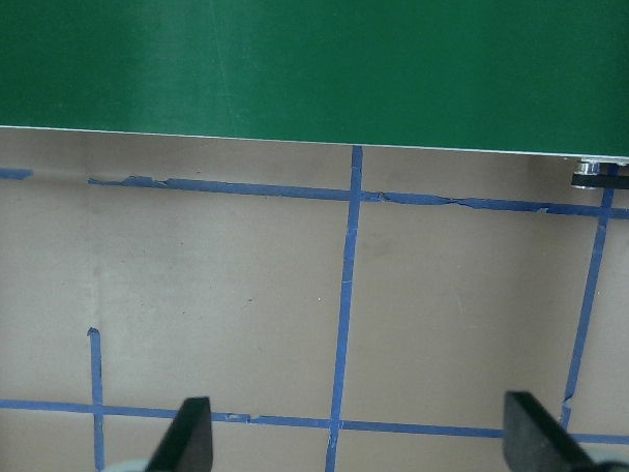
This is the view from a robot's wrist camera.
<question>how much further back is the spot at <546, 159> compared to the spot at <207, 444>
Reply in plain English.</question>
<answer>Measured from the camera, the spot at <546, 159> sits behind the spot at <207, 444> by 0.294 m.</answer>
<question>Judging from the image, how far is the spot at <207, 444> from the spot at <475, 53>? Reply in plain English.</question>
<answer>The actual distance between the spot at <207, 444> and the spot at <475, 53> is close to 0.324 m.</answer>
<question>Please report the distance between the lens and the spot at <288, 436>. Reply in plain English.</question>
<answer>The distance from the camera to the spot at <288, 436> is 0.500 m.</answer>
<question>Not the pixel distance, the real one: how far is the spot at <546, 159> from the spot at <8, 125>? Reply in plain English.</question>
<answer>The straight-line distance between the spot at <546, 159> and the spot at <8, 125> is 0.453 m.</answer>
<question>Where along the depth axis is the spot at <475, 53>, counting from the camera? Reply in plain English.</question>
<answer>Relative to the camera, the spot at <475, 53> sits at a depth of 0.350 m.</answer>
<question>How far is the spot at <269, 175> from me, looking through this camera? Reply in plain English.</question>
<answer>The camera is separated from the spot at <269, 175> by 0.442 m.</answer>
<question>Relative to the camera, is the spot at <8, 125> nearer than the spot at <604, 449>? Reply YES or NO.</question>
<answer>YES</answer>
